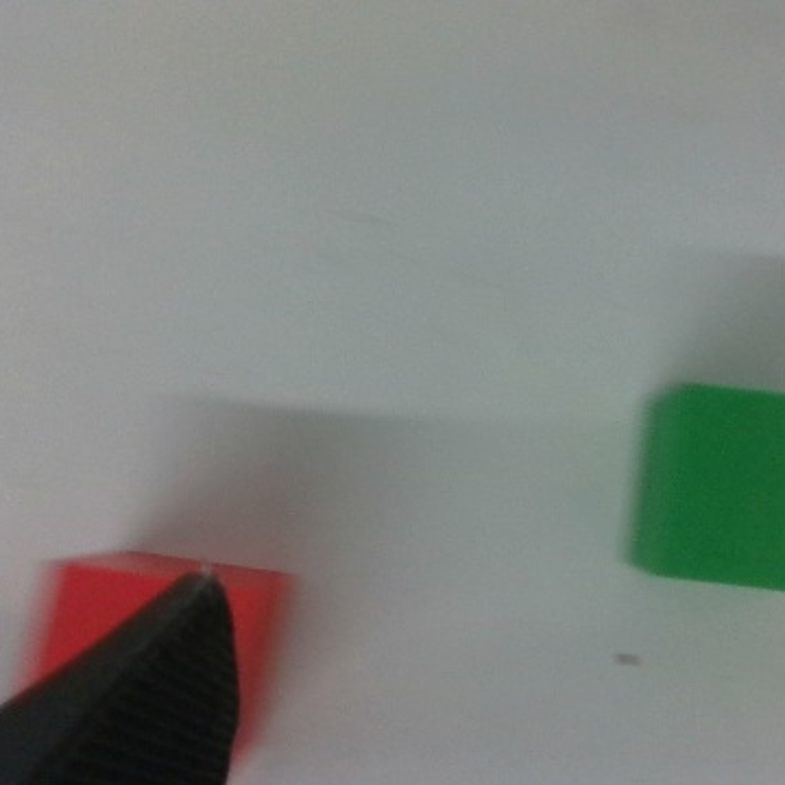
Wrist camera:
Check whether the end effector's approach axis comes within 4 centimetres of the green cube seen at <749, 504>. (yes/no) No
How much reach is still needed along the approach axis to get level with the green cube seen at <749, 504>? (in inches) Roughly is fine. Roughly 5 inches
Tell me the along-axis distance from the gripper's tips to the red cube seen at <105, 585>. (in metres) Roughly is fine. Roughly 0.10 metres
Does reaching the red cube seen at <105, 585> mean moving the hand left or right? Left
